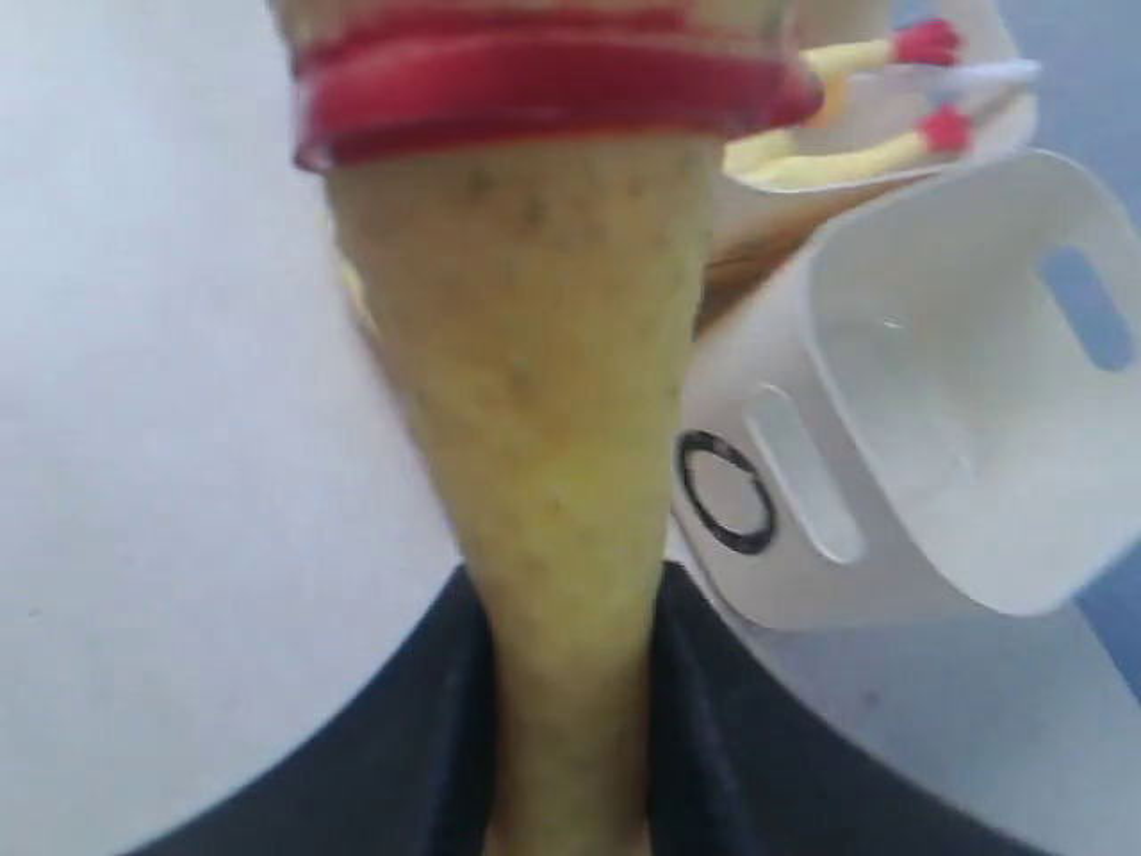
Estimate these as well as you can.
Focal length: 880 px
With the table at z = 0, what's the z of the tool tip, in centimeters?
26.7
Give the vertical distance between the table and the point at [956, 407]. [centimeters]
2.9
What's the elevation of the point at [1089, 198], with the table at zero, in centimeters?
14.8
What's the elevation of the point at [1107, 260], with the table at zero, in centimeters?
14.0
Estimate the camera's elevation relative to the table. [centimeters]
37.8
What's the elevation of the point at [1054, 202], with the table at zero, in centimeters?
13.7
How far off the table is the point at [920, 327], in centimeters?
2.9
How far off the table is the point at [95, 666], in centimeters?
0.0
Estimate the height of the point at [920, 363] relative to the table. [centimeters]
1.9
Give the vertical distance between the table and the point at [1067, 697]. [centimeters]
0.0
